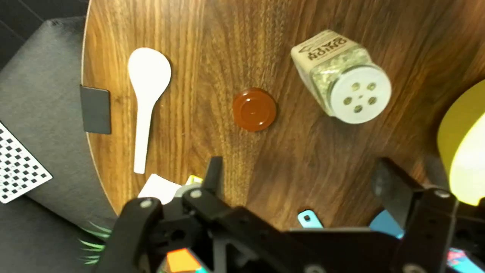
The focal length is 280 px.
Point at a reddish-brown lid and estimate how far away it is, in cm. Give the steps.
Position in the image: (254, 110)
Edge pixels: (252, 87), (257, 131)
Size in pixels = sqrt((257 - 252)**2 + (131 - 87)**2) = 44 px
Actual size ~ 4.6 cm
Depth = focal length * actual size / size in pixels = 280 * 4.6 / 44 = 29.3 cm
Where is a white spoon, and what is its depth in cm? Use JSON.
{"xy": [148, 83], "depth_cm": 26.6}
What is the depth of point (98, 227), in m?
1.206
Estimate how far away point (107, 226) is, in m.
1.205
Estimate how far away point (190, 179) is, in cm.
33.4
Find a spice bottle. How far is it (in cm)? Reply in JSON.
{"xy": [322, 62], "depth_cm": 20.1}
